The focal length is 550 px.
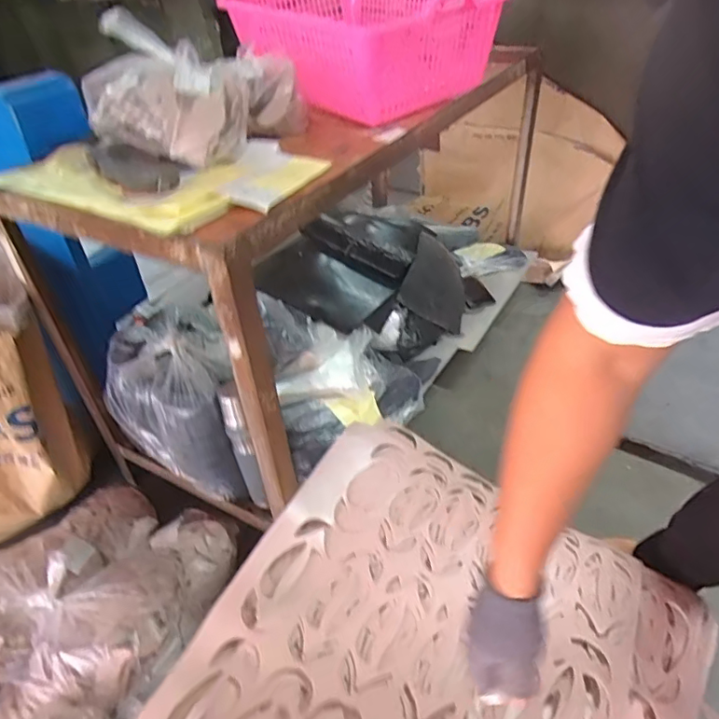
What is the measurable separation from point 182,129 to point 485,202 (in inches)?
58.36

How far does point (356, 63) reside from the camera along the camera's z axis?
36.25 inches

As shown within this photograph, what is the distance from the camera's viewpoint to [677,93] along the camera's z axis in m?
0.24

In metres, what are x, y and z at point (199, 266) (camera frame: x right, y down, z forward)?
(-0.197, -0.114, 0.671)

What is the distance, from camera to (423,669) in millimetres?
737

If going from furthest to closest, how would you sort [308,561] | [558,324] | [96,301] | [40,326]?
1. [96,301]
2. [40,326]
3. [308,561]
4. [558,324]

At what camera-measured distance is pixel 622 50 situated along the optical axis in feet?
5.64

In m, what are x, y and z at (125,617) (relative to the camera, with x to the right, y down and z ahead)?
(-0.352, 0.388, 0.812)

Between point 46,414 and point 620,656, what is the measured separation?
1068mm

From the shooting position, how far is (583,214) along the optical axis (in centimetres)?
173.8

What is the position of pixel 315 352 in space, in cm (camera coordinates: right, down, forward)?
(-8.8, -1.3, 110.0)

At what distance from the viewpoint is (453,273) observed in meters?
1.49

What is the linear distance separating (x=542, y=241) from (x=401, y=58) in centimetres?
98.5

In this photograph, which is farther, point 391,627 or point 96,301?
point 96,301

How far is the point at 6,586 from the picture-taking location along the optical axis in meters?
0.87

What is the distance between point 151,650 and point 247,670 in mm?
154

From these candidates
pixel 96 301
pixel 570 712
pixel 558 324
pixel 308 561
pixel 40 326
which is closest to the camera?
pixel 558 324

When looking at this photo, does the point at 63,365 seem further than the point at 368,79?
Yes

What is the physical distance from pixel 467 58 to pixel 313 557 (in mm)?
925

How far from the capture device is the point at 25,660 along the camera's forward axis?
0.85 metres

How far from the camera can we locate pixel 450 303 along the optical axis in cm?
141.3

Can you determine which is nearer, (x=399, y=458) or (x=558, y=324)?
(x=558, y=324)

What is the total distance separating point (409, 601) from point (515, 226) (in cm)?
125.7
